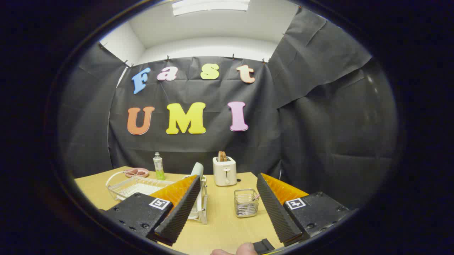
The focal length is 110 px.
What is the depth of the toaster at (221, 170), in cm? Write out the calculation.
Actual size ~ 12.2 cm
Edges: (213, 171), (236, 170)
Size in pixels = sqrt((236 - 213)**2 + (171 - 170)**2) = 23 px
Depth = focal length * actual size / size in pixels = 110 * 12.2 / 23 = 58.3 cm
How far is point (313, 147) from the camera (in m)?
0.59
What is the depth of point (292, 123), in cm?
83.6
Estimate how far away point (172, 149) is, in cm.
86.6
